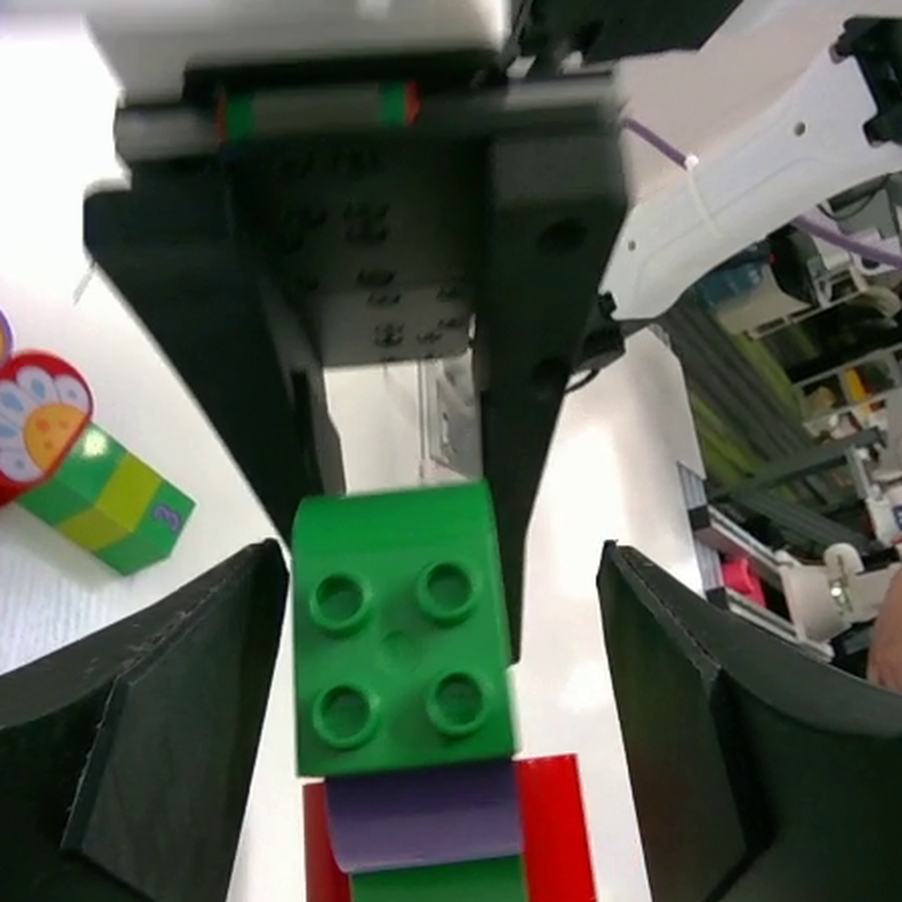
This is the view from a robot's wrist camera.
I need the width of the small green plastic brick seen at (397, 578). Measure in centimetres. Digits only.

3.2

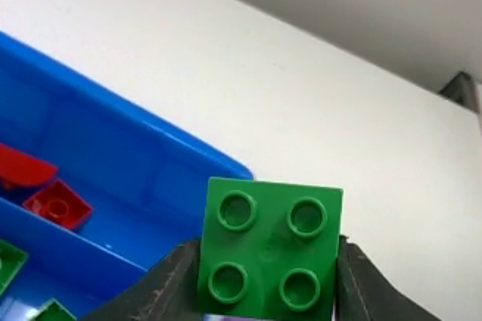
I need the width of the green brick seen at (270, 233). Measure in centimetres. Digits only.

3.1

